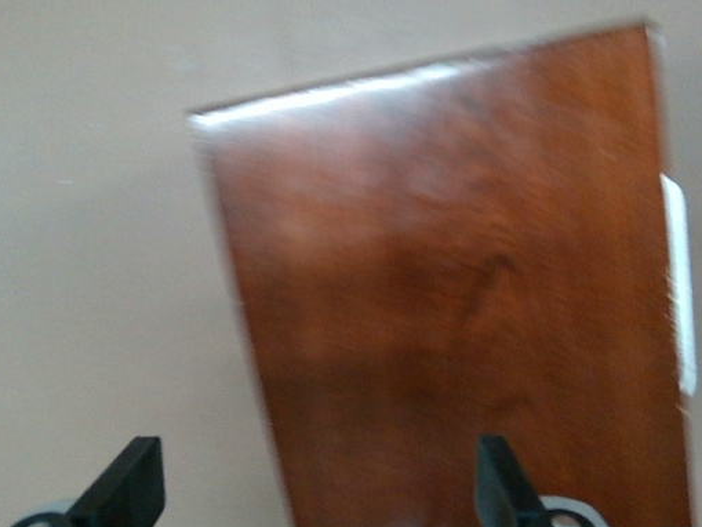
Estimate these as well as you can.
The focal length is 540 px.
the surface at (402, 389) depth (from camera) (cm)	32.9
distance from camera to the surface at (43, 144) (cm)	51.4
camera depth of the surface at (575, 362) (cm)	32.4
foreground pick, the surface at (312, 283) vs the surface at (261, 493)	surface at (312, 283)
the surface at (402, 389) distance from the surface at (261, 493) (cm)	33.2
